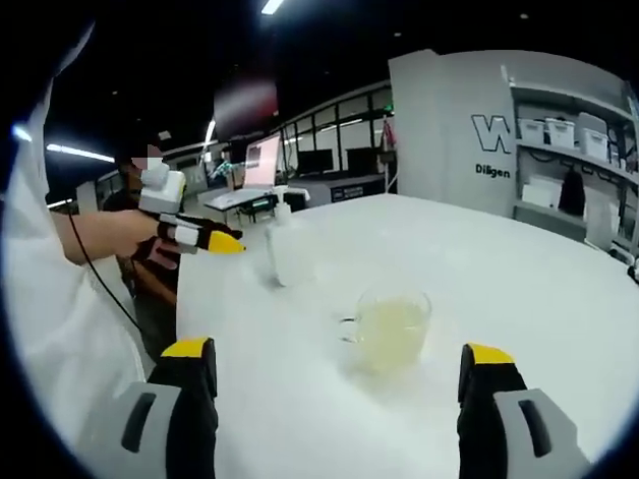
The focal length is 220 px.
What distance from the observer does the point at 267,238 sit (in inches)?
16.14

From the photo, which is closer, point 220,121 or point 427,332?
point 427,332

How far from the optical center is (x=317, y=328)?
31.1cm

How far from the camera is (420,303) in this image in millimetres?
228

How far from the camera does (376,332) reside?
20.1 centimetres

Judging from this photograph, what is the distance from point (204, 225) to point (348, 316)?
263 millimetres

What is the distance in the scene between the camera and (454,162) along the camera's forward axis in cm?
213.3

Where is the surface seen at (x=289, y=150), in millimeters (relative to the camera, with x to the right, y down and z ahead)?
(-732, -2139, 4787)

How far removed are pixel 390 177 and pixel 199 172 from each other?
4.109 m

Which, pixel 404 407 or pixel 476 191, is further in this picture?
pixel 476 191

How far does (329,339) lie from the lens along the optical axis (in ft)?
0.946

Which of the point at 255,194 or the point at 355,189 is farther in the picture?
the point at 355,189

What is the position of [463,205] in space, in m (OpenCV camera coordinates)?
(1.778, -0.431, 2.210)

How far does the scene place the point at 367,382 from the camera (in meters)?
0.208

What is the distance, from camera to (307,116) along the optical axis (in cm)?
414.7

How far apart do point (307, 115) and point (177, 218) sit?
4.709m

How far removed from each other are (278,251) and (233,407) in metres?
0.286
